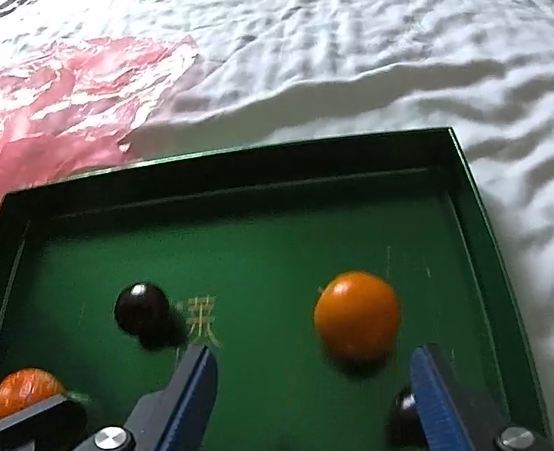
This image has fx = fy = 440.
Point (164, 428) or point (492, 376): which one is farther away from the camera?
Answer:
point (492, 376)
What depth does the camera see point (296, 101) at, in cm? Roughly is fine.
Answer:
30cm
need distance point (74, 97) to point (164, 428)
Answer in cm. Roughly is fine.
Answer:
35cm
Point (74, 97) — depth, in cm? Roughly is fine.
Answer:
35cm
